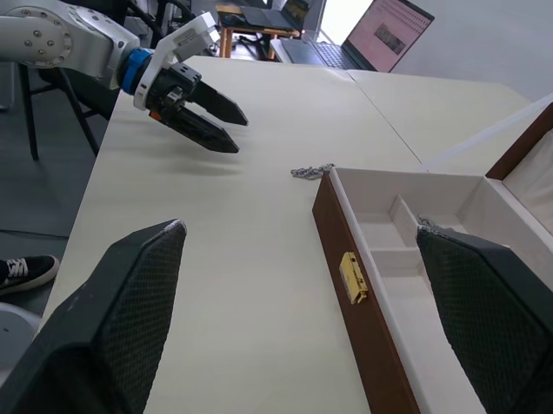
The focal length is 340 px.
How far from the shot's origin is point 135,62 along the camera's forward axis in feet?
1.14

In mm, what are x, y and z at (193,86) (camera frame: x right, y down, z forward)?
(-88, -127, 357)

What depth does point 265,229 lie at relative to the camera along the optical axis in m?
0.32

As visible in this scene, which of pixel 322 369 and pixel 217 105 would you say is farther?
pixel 217 105

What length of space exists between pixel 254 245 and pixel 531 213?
0.26 metres

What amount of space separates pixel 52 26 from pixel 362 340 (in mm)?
373

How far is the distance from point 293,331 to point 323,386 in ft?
0.14

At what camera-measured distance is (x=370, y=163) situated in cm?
43.2

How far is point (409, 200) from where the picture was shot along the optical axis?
13.27 inches

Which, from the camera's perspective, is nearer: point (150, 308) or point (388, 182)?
point (150, 308)

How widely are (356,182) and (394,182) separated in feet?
0.13

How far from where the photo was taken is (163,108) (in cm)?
34.6

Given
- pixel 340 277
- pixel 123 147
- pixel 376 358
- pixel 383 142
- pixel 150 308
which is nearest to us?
pixel 150 308

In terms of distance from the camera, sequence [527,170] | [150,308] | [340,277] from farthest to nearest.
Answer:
[527,170], [340,277], [150,308]

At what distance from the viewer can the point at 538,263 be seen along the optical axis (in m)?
0.28

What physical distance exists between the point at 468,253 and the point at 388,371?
147 millimetres

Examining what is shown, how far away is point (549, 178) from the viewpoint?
300mm

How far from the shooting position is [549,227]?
0.958 ft

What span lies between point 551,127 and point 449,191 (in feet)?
0.33

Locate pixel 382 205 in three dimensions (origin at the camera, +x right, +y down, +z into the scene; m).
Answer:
(0.104, -0.002, 0.336)

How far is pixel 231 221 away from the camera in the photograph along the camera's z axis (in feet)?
1.04

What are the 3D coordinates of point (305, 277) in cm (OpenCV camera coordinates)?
(2.4, 5.9, 28.3)

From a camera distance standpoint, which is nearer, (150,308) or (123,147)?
(150,308)
